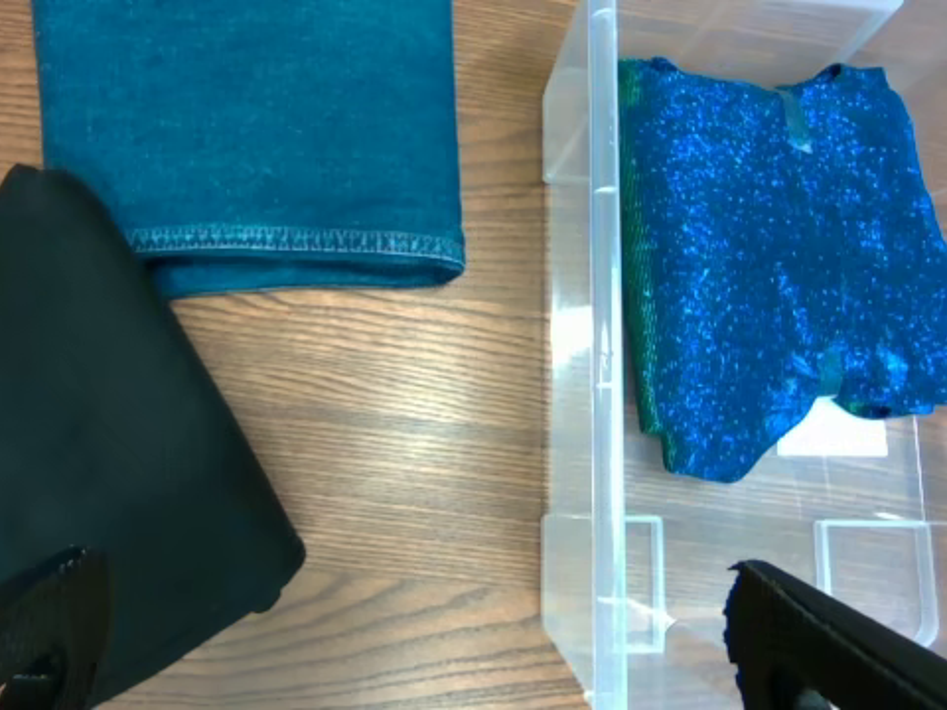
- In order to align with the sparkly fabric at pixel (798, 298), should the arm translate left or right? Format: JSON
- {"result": "right"}
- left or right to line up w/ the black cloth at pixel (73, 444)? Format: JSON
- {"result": "left"}
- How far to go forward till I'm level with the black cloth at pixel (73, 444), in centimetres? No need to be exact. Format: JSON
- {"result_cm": 18}
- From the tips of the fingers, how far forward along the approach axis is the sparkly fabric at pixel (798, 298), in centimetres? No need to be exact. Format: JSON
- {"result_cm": 27}
